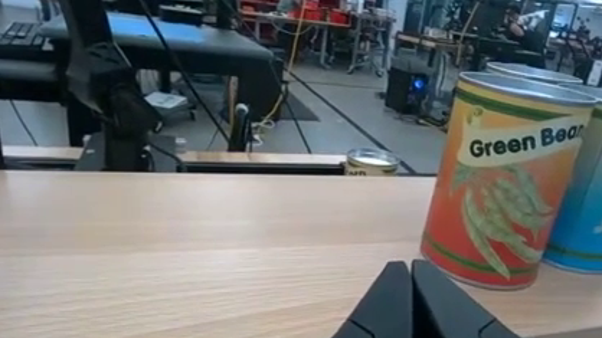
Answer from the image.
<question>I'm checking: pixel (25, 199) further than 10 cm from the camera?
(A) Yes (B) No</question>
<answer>A</answer>
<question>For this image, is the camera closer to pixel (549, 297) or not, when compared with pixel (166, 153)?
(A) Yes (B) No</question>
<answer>A</answer>
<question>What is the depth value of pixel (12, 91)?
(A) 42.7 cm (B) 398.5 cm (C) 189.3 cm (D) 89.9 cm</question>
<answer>D</answer>
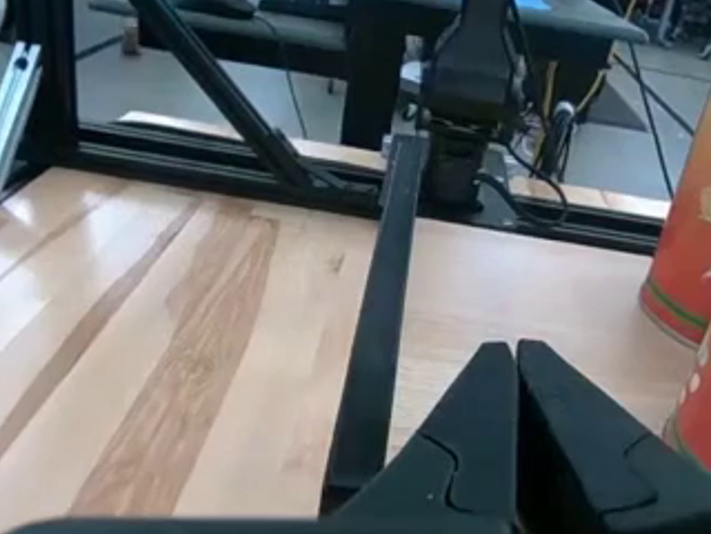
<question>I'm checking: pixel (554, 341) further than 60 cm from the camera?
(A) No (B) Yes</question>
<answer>A</answer>
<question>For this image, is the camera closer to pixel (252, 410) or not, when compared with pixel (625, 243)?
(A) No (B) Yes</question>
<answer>B</answer>
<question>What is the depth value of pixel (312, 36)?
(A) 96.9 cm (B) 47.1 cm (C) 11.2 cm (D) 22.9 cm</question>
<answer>A</answer>
